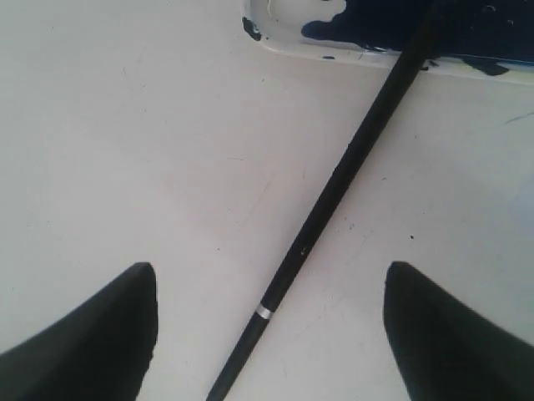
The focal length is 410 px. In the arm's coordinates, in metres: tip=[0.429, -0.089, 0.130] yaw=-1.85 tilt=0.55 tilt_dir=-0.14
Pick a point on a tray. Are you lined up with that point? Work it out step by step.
Tray: pixel (289, 27)
Where the gripper would land: (284, 277)
Gap right in the picture ≈ 0.003 m
Gap up in the picture ≈ 0.150 m
Picture right, in the arm's axes = (cos(yaw), sin(yaw)) = (cos(-1.85), sin(-1.85)) = (-0.276, -0.961)
Picture up, in the arm's axes = (-sin(yaw), cos(yaw)) = (0.961, -0.276)
Move = gap right × picture right + gap up × picture up = 0.003 × (-0.276, -0.961) + 0.150 × (0.961, -0.276) = (0.143, -0.044) m
New position = tip + move = (0.429, -0.089) + (0.143, -0.044) = (0.572, -0.133) m
Length of the move = √(0.143² + (-0.044)²) = 0.150 m
Lined up (within 0.02 m)? 0.150 ≥ 0.02, so no
